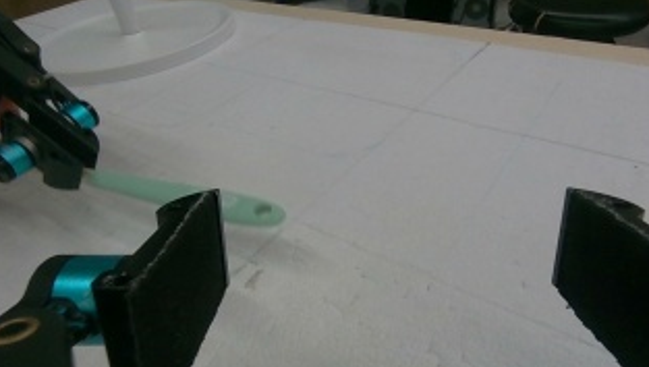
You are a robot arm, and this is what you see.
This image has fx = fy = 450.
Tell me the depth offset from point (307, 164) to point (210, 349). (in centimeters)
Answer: -9.3 cm.
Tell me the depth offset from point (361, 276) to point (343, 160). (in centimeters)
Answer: 7.2 cm.
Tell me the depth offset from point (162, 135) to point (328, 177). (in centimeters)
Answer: -6.3 cm.
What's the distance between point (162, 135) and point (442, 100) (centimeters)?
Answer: 19.2 cm.
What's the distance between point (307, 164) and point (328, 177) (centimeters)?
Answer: 1.9 cm.
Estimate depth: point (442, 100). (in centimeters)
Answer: 30.6 cm.
